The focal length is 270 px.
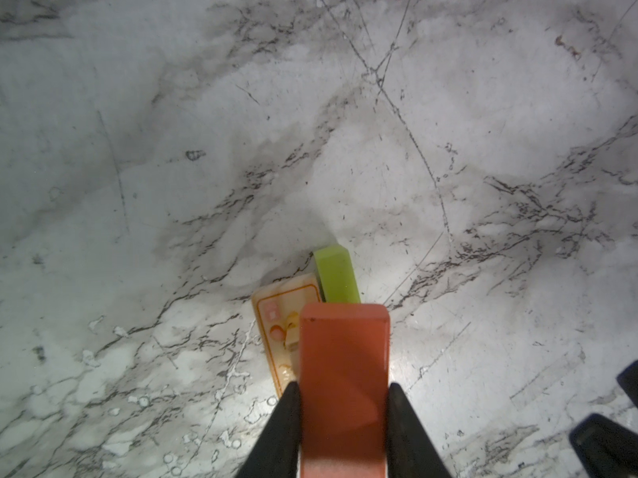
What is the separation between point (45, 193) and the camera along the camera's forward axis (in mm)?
135

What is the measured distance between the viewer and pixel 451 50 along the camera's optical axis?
0.464 feet

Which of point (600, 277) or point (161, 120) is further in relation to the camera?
point (600, 277)

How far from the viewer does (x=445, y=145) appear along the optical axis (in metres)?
0.145

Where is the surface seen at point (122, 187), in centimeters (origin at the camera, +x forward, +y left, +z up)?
(13.7, 9.3, 2.3)

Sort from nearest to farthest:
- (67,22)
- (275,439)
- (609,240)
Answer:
1. (275,439)
2. (67,22)
3. (609,240)

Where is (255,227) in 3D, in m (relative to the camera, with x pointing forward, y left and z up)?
(0.142, 0.032, 0.005)

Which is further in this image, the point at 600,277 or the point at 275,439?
the point at 600,277

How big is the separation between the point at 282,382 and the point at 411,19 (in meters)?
0.180

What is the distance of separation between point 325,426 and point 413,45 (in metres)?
0.169

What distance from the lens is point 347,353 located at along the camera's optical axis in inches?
3.35

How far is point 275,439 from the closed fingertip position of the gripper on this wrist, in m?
0.032

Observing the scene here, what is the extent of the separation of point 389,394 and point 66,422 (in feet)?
0.535

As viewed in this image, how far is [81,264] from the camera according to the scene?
0.453 feet

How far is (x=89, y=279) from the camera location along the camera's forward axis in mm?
139

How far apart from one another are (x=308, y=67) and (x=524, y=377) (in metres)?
0.213

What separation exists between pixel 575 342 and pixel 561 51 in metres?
0.167

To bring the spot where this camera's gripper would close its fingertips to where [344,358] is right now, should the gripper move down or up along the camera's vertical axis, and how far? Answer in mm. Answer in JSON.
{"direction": "up", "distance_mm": 17}

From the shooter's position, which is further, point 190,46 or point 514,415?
point 514,415

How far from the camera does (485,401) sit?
0.514 feet

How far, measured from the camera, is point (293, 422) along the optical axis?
7.7 centimetres

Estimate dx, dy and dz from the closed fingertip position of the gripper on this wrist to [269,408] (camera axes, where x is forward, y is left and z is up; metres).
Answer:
(0.056, 0.034, -0.035)

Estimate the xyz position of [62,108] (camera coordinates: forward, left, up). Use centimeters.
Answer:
(13.3, 11.5, 5.5)

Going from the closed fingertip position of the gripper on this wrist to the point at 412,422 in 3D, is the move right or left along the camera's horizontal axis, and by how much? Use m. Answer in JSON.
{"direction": "right", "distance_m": 0.018}

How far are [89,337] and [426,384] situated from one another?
0.180 m

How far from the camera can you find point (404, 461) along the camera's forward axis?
2.50 inches

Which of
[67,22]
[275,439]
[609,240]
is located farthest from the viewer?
[609,240]
